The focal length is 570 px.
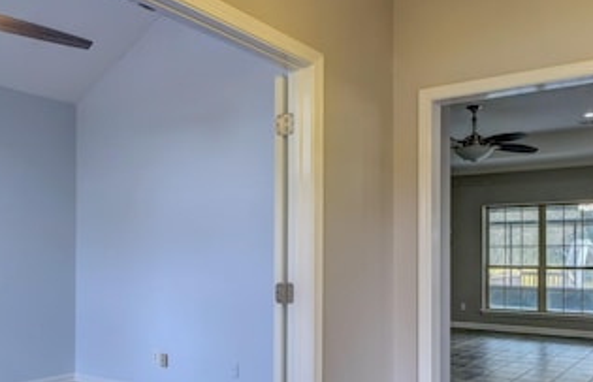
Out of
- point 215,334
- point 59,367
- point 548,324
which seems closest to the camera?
point 215,334

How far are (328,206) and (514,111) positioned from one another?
4.74 m

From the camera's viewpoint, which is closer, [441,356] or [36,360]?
[441,356]

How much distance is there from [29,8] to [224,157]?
74.7 inches

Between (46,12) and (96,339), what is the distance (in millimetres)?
2972

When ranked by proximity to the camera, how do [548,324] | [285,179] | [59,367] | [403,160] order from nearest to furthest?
[285,179]
[403,160]
[59,367]
[548,324]

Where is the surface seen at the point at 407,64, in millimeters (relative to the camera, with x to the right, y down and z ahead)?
(599, -658, 3114)

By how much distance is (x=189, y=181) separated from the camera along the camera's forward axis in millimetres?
5175

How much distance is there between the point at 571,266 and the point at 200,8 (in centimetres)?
816

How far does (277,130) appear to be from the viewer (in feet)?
8.55

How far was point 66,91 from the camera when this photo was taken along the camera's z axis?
6.02 meters

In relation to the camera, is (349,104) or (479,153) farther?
(479,153)

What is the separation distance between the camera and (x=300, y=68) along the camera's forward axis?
2.59 m

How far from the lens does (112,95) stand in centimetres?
591

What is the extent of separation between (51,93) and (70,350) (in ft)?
8.36

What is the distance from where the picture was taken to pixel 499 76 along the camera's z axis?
278 centimetres

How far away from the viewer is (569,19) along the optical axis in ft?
8.65

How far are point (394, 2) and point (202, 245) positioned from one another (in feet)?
8.77

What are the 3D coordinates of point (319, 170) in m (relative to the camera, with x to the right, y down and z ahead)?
(0.10, -0.08, 2.52)

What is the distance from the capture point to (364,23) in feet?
9.73

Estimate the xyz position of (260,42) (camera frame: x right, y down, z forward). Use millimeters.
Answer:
(-131, -571, 2359)

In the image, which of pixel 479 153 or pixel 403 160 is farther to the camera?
pixel 479 153

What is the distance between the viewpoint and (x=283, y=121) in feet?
8.51
